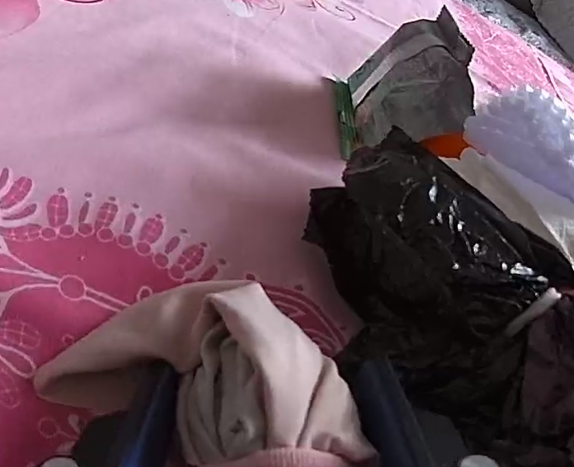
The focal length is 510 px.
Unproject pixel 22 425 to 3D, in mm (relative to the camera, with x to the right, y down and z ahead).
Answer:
(-59, 43, 97)

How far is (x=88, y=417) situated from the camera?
4.17 inches

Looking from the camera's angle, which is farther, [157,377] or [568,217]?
[568,217]

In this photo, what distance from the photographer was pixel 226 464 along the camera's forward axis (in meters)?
0.091

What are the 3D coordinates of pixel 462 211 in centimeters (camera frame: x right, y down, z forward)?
(5.2, -0.7, 14.5)

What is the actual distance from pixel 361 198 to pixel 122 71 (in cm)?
11.9

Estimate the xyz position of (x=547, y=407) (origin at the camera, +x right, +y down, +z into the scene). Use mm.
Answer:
(66, 43, 111)

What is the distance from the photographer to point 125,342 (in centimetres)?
10.7

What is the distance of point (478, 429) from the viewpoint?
0.383ft

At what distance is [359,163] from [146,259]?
2.89 inches

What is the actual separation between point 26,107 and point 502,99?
0.178 metres

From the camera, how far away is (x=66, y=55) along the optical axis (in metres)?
0.192

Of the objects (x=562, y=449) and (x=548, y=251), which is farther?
(x=548, y=251)

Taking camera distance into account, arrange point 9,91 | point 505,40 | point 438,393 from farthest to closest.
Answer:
point 505,40 > point 9,91 > point 438,393

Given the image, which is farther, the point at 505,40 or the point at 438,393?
the point at 505,40

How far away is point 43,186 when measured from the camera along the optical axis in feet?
0.467

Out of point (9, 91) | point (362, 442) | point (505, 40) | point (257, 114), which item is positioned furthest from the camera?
point (505, 40)

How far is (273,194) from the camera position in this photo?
0.603ft

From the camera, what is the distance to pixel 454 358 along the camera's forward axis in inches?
4.94

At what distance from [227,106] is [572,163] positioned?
14.1 centimetres

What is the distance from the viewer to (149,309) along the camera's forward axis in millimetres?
111

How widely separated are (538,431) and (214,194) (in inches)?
4.90

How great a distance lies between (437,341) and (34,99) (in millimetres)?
159
